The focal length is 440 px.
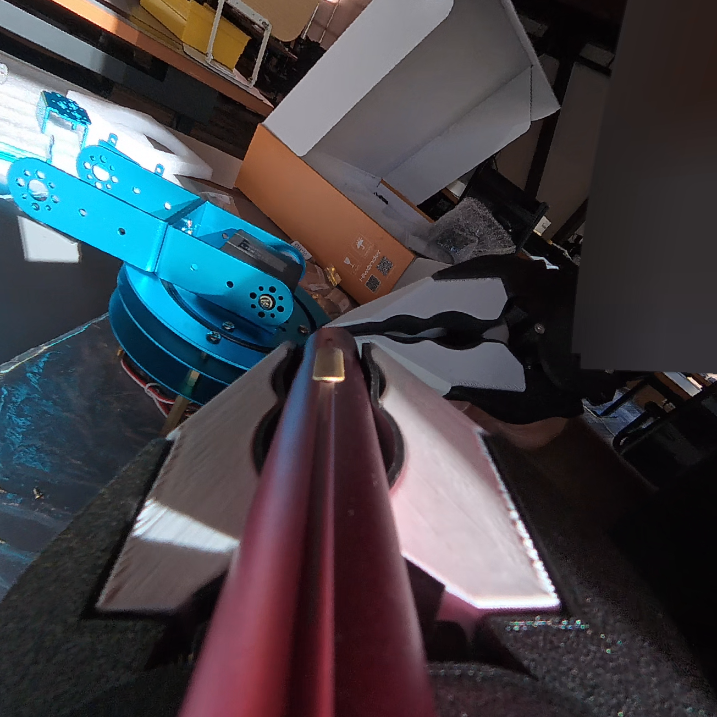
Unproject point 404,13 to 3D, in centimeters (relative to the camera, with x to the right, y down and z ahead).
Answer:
(4.4, -34.2, 47.2)

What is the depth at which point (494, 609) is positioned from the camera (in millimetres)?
61

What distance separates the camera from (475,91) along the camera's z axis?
0.718m

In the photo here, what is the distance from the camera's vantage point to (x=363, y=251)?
1.732ft

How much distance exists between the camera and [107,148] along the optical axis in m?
0.229

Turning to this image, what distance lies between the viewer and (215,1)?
1.611 meters

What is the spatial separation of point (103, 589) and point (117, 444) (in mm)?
173

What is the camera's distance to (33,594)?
59 mm

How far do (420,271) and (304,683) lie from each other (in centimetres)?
50.6

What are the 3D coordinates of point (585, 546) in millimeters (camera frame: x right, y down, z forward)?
(36, 31, 71)

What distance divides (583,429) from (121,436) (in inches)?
12.07

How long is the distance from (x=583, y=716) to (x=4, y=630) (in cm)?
7.3

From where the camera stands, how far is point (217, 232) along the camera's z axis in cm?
24.7

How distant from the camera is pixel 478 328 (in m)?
0.233

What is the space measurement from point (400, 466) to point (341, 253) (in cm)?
48.0

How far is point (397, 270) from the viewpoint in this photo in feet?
1.668

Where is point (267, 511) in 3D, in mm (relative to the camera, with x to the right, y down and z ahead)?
(-13, 22, 62)
